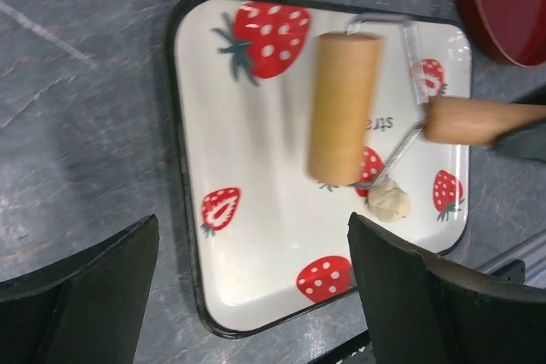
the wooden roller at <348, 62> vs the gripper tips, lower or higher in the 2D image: Higher.
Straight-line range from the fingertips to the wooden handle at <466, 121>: 13.7 cm.
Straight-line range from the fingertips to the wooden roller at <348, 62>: 11.2 cm.
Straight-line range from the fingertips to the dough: 21.7 cm.
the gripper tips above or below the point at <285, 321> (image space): Above.
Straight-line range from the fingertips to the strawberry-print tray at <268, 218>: 13.3 cm.
